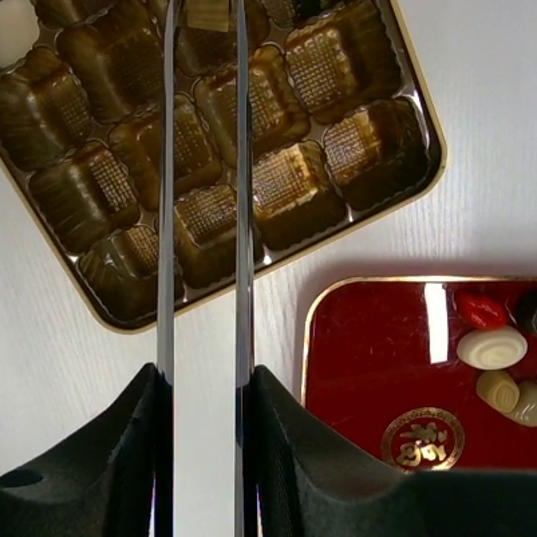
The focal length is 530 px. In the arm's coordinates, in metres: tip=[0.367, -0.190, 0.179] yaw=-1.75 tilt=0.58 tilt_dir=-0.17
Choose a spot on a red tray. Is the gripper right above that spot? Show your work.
Red tray: at (386, 380)
Spot straight below the gripper: (208, 284)
Offset right in the image: about 0.111 m
Offset up in the image: about -0.074 m
Image right, in the arm's axes = (cos(yaw), sin(yaw)) = (cos(-1.75), sin(-1.75)) = (-0.178, -0.984)
Image up, in the arm's axes = (-sin(yaw), cos(yaw)) = (0.984, -0.178)
Move = offset right * image right + offset up * image up = 0.111 * (-0.178, -0.984) + (-0.074) * (0.984, -0.178) = (-0.093, -0.096) m
New position = tip + move = (0.367, -0.190) + (-0.093, -0.096) = (0.274, -0.286) m
Distance to move = sqrt((-0.093)^2 + (-0.096)^2) = 0.134 m
Lined up (within 0.02 m)? 0.134 >= 0.02, so no
